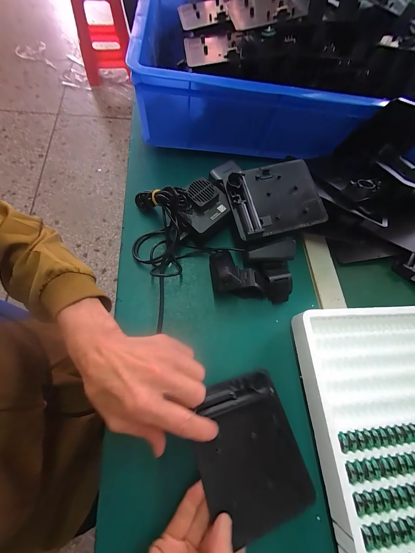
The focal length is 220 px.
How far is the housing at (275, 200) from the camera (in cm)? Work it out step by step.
Edges: (231, 210), (317, 190)
Physical size ≈ 12.9 cm
Size in the image = √((317 - 231)² + (210 - 190)²) = 88 px
Distance from the camera = focal length · physical size / size in the image = 220 · 12.9 / 88 = 32.2 cm
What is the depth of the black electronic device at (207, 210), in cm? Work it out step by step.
Edges: (184, 188), (222, 222)
Physical size ≈ 7.5 cm
Size in the image = √((222 - 184)² + (222 - 188)²) = 51 px
Distance from the camera = focal length · physical size / size in the image = 220 · 7.5 / 51 = 32.4 cm
